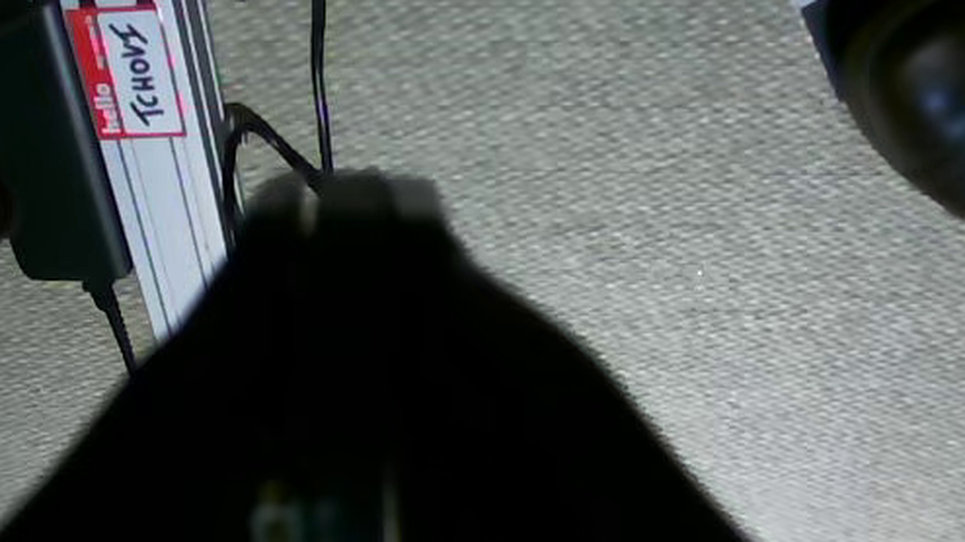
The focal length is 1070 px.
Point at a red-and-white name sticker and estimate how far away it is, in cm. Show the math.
Position in the image: (123, 57)
Endpoints: (112, 8), (143, 135)
Apparent size = sqrt((143 - 112)^2 + (135 - 8)^2) = 131 px
Physical size: about 6.6 cm
Depth = focal length * physical size / apparent size = 1070 * 6.6 / 131 = 53.9 cm
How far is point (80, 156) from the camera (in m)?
0.562
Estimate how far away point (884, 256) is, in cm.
65.5
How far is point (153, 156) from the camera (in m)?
0.570
